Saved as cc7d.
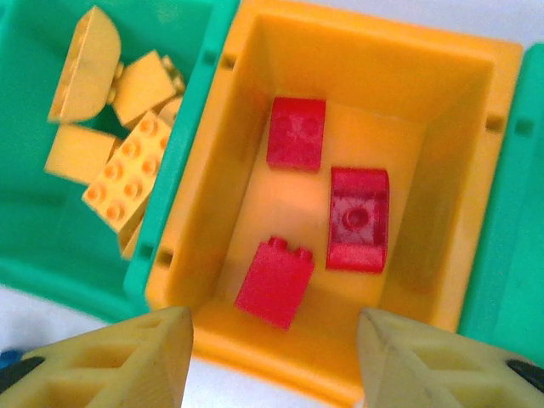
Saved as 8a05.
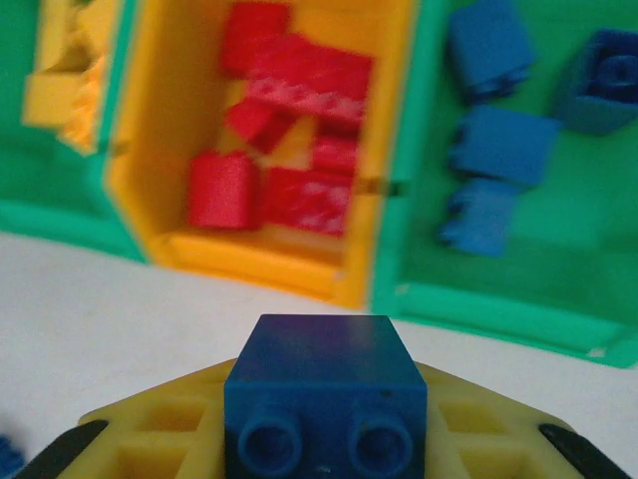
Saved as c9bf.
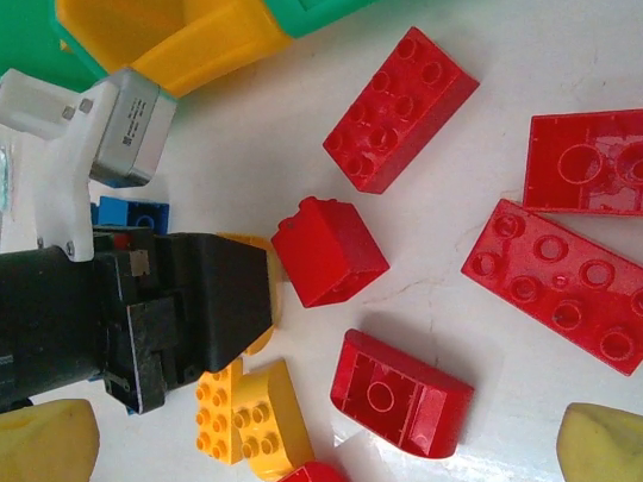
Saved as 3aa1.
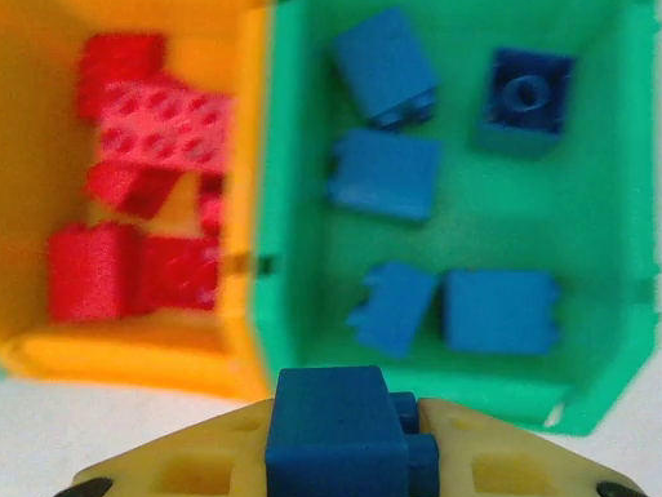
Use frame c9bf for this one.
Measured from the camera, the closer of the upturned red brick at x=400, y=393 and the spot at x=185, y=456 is the upturned red brick at x=400, y=393.
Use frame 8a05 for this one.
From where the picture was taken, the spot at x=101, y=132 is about 17.6 cm away.
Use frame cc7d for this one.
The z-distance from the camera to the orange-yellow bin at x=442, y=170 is 15.7 cm.
